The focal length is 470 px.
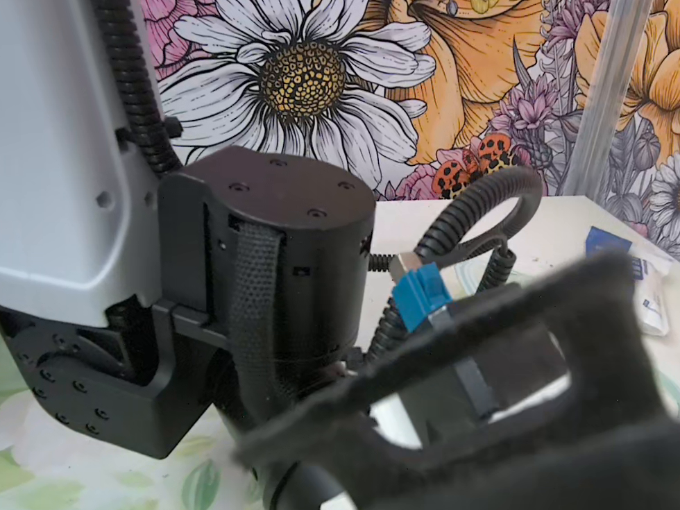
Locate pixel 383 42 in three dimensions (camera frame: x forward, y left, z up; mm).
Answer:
(607, -60, 236)

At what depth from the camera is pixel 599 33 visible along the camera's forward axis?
2.105 feet

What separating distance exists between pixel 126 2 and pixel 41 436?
9.71 inches

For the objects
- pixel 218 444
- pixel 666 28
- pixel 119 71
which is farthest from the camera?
pixel 666 28

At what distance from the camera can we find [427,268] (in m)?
0.128

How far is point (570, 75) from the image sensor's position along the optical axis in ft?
2.167

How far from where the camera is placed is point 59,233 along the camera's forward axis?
0.608ft

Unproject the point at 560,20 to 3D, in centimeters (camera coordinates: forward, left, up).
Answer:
(62.5, -30.1, 29.6)

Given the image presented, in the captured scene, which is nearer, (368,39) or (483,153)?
(368,39)

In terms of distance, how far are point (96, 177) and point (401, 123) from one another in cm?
51.4

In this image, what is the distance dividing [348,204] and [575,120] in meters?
0.652

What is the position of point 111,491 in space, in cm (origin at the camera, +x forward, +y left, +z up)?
(28.0, 12.2, -12.3)

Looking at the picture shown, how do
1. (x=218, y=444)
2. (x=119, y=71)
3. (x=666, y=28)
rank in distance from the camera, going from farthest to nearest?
(x=666, y=28), (x=218, y=444), (x=119, y=71)

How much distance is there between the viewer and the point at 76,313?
0.194m

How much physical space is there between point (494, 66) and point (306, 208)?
0.562m

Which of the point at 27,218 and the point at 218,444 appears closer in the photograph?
the point at 27,218

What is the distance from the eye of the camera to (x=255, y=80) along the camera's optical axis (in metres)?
0.605

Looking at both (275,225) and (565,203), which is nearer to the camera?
(275,225)

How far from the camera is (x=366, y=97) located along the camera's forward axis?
63.0 cm

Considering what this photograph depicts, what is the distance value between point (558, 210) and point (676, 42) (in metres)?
0.244

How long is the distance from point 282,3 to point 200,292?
47.3 cm

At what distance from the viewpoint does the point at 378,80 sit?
62.4 centimetres

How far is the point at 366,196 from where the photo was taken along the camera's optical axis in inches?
7.35
